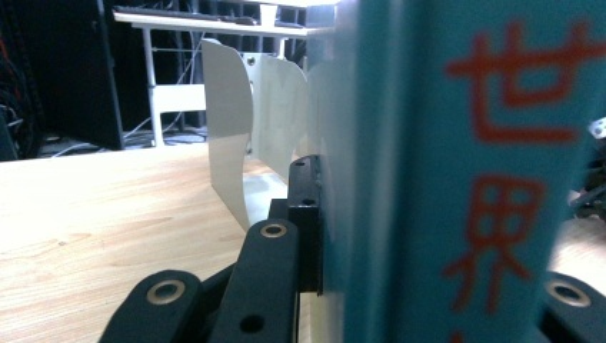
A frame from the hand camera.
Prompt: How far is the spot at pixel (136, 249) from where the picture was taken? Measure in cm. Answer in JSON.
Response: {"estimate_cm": 27.9}

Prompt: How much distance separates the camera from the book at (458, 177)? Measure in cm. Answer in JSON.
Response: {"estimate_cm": 4.1}

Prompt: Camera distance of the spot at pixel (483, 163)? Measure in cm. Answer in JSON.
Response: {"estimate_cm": 4.0}

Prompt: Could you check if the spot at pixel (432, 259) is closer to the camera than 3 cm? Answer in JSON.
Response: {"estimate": false}

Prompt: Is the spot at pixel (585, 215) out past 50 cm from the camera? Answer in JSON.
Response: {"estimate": false}

